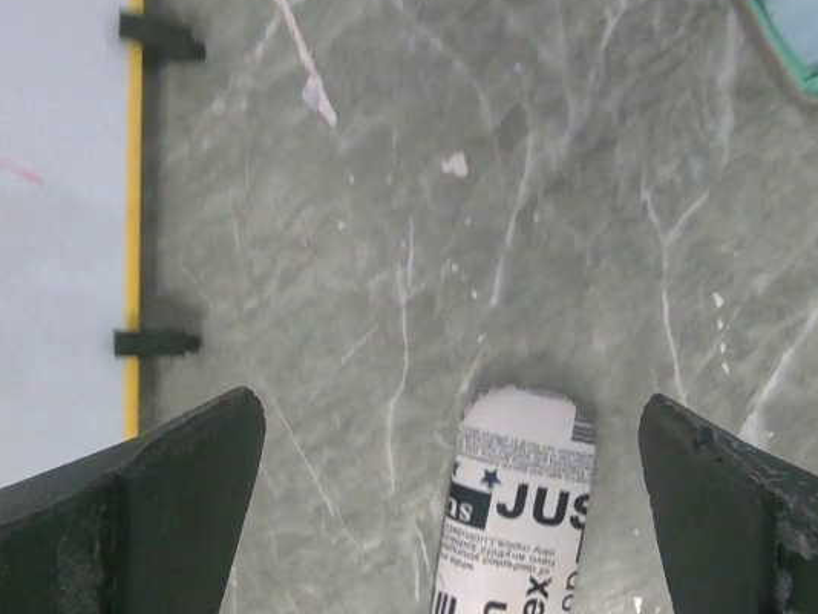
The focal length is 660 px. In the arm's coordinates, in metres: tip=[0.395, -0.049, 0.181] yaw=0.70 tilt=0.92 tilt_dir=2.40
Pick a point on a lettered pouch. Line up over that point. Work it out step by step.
Lettered pouch: pixel (512, 550)
Spot straight below the gripper: (519, 370)
Gap right in the image ~ 0.001 m
Gap up in the image ~ -0.074 m
Image right, in the arm's axes = (cos(yaw), sin(yaw)) = (cos(0.70), sin(0.70)) = (0.765, 0.644)
Image up, in the arm's axes = (-sin(yaw), cos(yaw)) = (-0.644, 0.765)
Move = gap right * image right + gap up * image up = 0.001 * (0.765, 0.644) + (-0.074) * (-0.644, 0.765) = (0.048, -0.056) m
Target = tip + move = (0.395, -0.049) + (0.048, -0.056) = (0.443, -0.105) m
Distance to move = sqrt(0.048**2 + (-0.056)**2) = 0.074 m
Lined up before moving (within 0.02 m)? 0.074 >= 0.02, so no
